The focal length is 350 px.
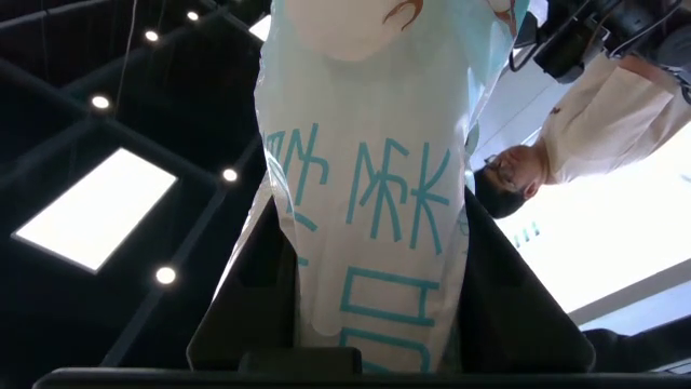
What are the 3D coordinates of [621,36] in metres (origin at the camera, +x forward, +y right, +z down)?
(0.389, 0.310, -0.178)

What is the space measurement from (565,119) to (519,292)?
54.57 inches

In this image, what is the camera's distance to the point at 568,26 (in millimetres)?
399

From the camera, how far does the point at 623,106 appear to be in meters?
1.08

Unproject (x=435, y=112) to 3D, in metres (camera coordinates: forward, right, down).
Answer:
(0.081, 0.021, -0.019)

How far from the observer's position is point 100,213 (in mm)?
2428

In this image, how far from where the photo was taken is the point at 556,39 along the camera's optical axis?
41.1 cm

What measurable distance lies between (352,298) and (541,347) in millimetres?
38

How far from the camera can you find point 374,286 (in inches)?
3.07

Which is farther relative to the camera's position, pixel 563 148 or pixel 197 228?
pixel 197 228

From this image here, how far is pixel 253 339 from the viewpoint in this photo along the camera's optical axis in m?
0.07

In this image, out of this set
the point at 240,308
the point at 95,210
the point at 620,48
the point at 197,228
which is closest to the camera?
the point at 240,308

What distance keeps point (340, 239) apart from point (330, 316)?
1.7cm

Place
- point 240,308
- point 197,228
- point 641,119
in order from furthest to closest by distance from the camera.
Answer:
1. point 197,228
2. point 641,119
3. point 240,308

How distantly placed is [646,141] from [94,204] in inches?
117.61

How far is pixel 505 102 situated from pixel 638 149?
57.24 inches

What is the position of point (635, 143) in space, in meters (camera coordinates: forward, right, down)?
(1.122, 0.938, -0.169)

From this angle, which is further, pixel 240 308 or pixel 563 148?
pixel 563 148

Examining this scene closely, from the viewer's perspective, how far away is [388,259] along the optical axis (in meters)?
0.08

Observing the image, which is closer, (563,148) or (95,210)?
(563,148)

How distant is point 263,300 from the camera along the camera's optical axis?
7.6cm

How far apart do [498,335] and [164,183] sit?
3132 mm

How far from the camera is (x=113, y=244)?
7.884 feet
